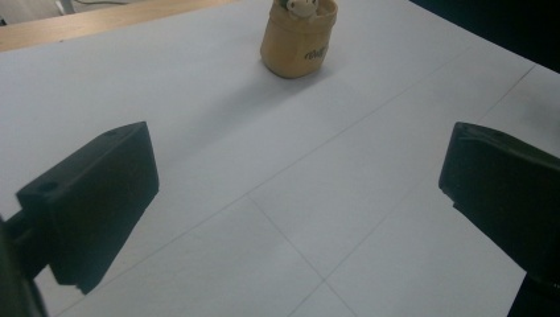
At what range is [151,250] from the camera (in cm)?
20.6

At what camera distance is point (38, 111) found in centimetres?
26.8

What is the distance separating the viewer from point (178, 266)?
0.202 m

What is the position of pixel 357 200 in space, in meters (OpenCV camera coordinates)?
(0.070, 0.038, 0.261)

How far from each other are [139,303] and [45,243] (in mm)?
157

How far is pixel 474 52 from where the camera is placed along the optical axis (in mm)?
485

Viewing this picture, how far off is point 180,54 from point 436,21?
47.5 centimetres

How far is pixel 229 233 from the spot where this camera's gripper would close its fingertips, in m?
0.138

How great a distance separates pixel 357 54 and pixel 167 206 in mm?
338

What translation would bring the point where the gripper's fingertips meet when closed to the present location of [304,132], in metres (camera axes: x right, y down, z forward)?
(0.021, -0.023, 0.197)

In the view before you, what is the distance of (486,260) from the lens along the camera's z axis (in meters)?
0.242

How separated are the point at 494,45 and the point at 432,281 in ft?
1.617

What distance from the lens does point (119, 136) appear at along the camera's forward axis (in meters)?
0.075

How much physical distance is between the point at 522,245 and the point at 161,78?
34.0 cm

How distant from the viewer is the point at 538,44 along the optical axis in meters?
0.572

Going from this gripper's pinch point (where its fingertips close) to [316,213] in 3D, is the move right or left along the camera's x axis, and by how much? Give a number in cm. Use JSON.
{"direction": "right", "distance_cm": 2.6}

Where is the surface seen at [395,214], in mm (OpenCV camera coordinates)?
(104, 50, 258)

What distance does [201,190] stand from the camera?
24.3 cm

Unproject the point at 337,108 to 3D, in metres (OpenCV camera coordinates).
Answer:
(0.067, -0.059, 0.337)

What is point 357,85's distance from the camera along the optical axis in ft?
1.223

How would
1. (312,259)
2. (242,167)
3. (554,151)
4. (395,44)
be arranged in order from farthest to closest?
(395,44) → (554,151) → (242,167) → (312,259)

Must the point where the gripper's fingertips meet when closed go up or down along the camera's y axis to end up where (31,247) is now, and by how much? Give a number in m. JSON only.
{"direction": "down", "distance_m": 0.021}

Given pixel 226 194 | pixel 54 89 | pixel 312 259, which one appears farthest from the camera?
pixel 54 89

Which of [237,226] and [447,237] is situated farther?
[447,237]

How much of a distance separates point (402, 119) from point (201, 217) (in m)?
0.257

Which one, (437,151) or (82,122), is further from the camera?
(437,151)

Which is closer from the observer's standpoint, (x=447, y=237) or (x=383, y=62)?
(x=447, y=237)
